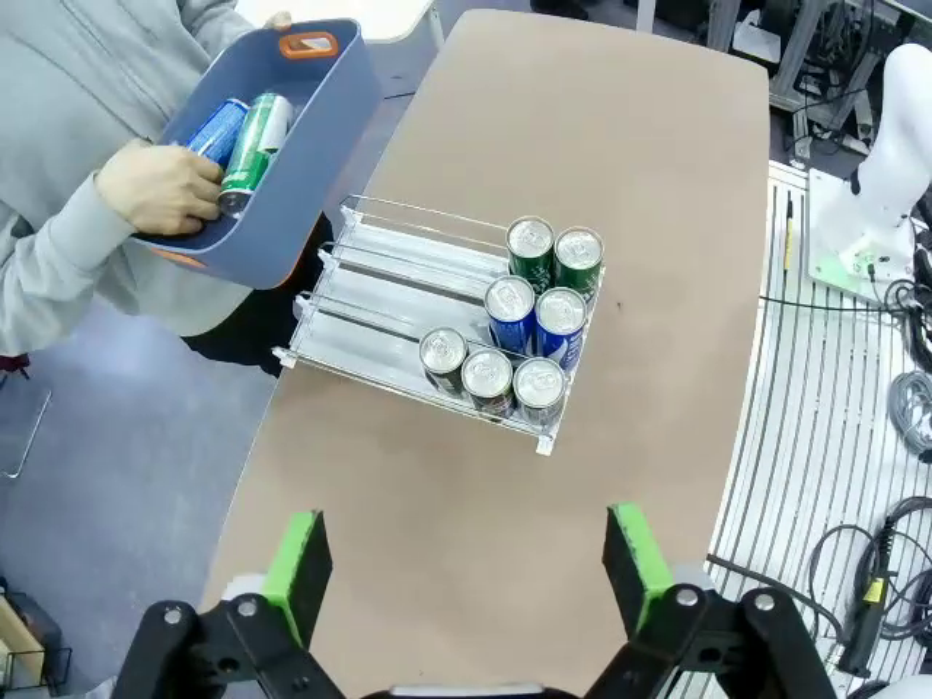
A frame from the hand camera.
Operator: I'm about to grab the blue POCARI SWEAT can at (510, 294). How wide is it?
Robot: around 44 millimetres
